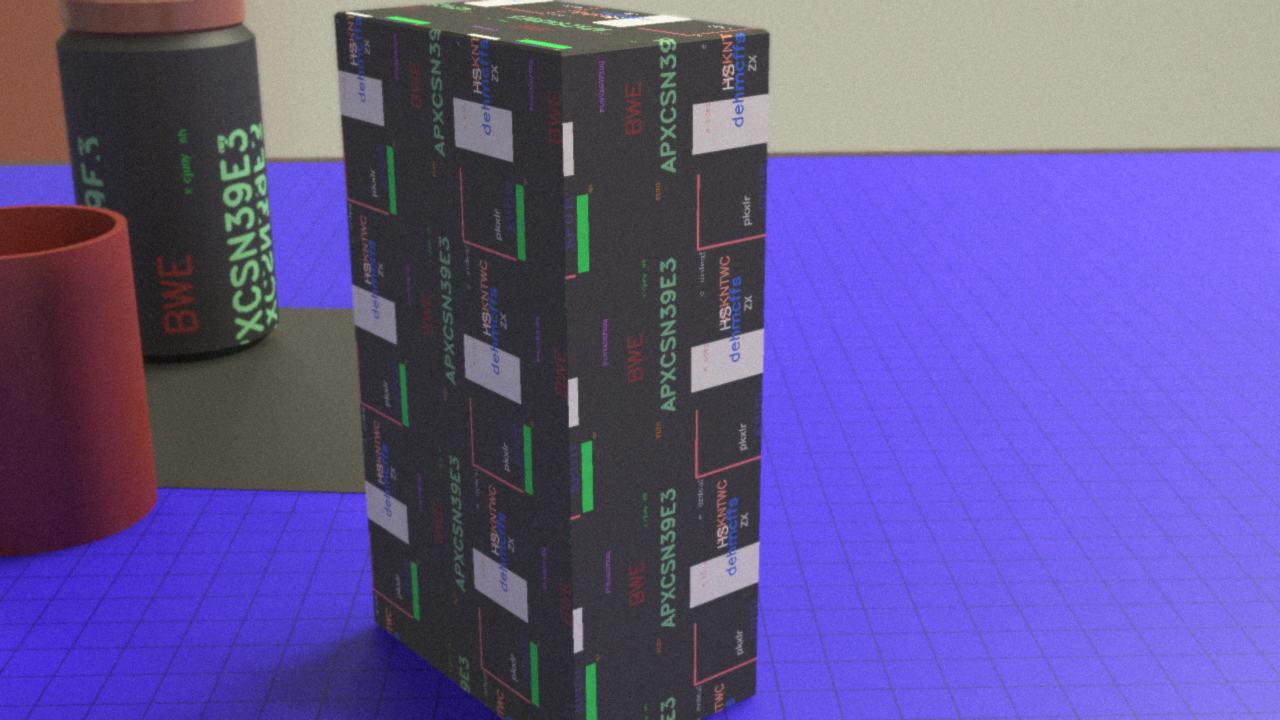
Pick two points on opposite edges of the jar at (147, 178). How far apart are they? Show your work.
Actual size ≈ 7.6 cm
Edges: (73, 185), (266, 169)
Size in the image = √((266 − 73)² + (185 − 169)²) = 194 px
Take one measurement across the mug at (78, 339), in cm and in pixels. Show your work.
Actual size ≈ 11.1 cm
Edges: (78, 545), (79, 206)
Size in the image = √((79 − 78)² + (545 − 206)²) = 339 px
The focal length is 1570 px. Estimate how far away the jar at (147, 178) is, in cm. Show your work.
Distance = focal length × actual size / size in the image = 1570 × 7.6 / 194 = 61.5 cm
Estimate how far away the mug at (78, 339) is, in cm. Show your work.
Distance = focal length × actual size / size in the image = 1570 × 11.1 / 339 = 51.4 cm
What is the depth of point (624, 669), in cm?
36.8
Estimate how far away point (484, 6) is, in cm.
39.2
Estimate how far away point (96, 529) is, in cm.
48.7
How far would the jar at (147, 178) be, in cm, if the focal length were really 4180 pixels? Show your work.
Distance = focal length × actual size / size in the image = 4180 × 7.6 / 194 = 163.8 cm
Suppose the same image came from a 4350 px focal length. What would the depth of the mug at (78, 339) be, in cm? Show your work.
Distance = focal length × actual size / size in the image = 4350 × 11.1 / 339 = 142.4 cm
